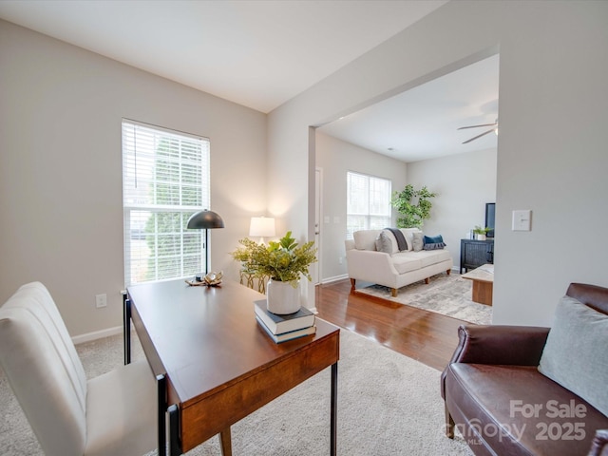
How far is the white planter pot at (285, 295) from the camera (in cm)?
95.6
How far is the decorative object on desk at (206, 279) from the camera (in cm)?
167.0
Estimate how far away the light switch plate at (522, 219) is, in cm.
140.0
